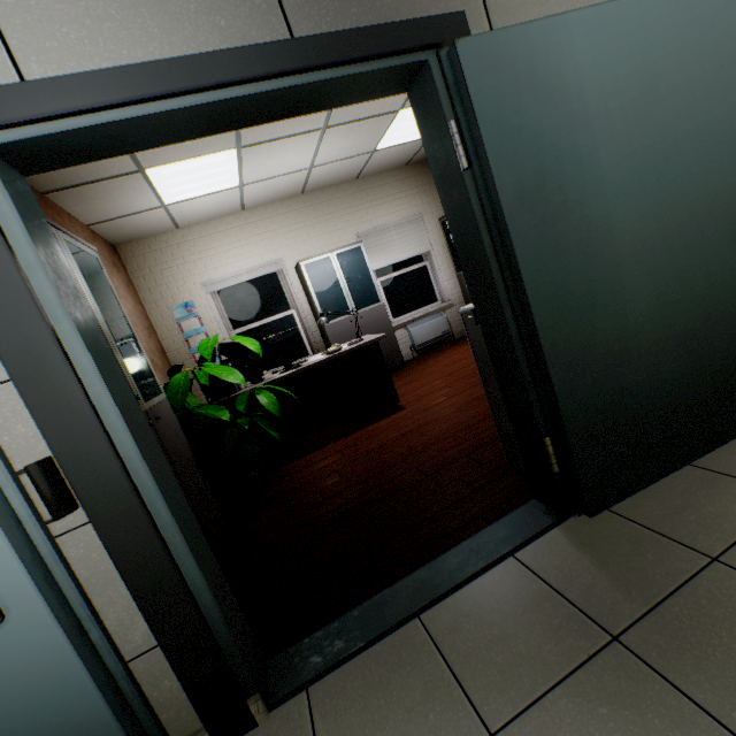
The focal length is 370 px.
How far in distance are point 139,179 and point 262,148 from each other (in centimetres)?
134

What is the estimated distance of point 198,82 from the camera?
1.16 metres

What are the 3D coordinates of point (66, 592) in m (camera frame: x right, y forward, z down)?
(-0.83, 1.02, 0.62)

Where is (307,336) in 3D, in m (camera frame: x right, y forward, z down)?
(-1.05, 6.39, -0.55)

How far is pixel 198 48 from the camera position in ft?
3.85

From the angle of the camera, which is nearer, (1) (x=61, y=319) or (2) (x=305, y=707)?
(1) (x=61, y=319)

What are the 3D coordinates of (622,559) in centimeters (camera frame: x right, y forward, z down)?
(101, 146, 76)

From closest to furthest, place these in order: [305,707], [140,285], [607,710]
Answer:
[607,710] < [305,707] < [140,285]

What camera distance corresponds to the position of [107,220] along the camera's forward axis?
14.8 feet

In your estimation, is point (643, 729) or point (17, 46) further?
point (17, 46)

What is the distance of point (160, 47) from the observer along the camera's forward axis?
1142 millimetres

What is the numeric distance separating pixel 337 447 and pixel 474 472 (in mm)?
1696

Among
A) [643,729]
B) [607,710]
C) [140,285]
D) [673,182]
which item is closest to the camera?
[643,729]

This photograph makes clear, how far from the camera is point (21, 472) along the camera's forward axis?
1064 millimetres

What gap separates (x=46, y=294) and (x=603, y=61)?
7.14 feet

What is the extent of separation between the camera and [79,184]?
3.58 metres

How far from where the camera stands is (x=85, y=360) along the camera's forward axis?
44.6 inches

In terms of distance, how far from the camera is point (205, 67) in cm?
116

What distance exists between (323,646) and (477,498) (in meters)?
1.11

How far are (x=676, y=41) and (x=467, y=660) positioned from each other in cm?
258

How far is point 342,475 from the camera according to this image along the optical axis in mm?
3119

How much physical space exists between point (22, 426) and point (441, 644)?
1596mm

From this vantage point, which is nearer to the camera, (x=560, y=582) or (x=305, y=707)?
(x=305, y=707)
